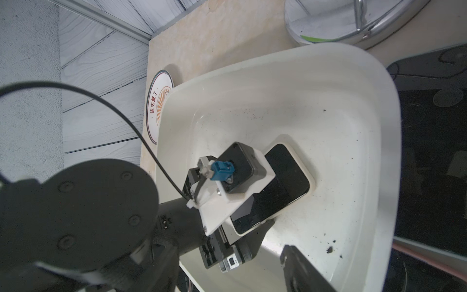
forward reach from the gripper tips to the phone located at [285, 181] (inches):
4.2
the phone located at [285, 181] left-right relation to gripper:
right
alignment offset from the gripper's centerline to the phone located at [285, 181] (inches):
right: 2.6, down: 1.3
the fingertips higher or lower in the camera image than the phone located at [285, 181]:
lower
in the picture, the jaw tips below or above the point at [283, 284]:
above
